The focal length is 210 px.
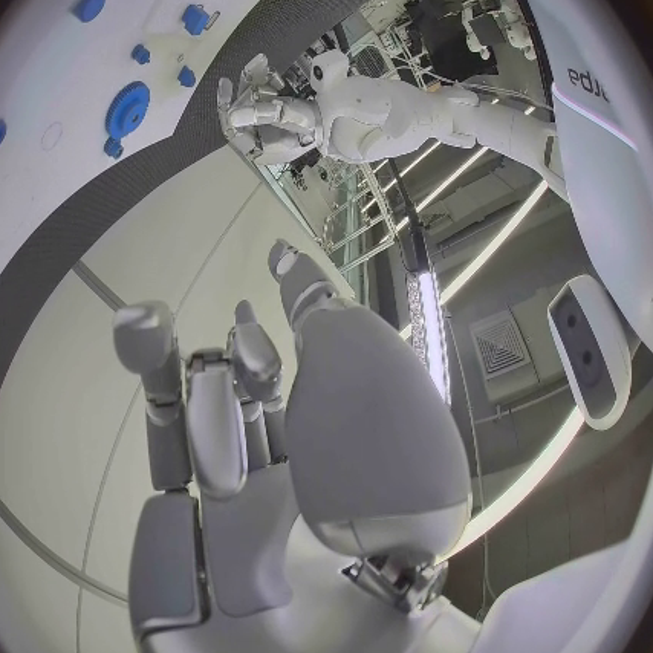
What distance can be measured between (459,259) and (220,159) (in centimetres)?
296.1

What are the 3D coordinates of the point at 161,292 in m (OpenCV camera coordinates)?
(-0.869, -0.155, 0.874)

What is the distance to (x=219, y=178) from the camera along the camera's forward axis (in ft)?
3.26

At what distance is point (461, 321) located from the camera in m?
2.27

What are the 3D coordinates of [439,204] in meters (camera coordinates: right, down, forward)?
(2.030, -1.741, 3.185)

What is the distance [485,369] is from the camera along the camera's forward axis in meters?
1.86

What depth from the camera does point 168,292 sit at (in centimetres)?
91.0

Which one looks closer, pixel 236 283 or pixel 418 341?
pixel 418 341

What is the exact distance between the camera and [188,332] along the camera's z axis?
990 mm

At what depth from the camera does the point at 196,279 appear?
101.8 cm

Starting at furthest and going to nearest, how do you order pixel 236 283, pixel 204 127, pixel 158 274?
1. pixel 236 283
2. pixel 158 274
3. pixel 204 127

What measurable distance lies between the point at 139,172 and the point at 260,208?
1.04 meters

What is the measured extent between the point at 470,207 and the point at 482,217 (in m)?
0.30

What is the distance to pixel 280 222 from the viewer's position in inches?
49.84

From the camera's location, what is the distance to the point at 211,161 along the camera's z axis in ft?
3.05

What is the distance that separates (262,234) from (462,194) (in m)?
3.49

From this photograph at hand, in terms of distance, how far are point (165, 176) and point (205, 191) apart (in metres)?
0.77

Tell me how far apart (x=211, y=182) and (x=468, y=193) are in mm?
3757

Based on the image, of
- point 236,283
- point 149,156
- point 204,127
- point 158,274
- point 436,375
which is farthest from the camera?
point 236,283

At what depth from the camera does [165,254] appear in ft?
2.82

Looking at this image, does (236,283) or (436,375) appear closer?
(436,375)

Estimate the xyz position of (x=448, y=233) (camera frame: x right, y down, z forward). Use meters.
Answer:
(2.050, -1.249, 3.030)
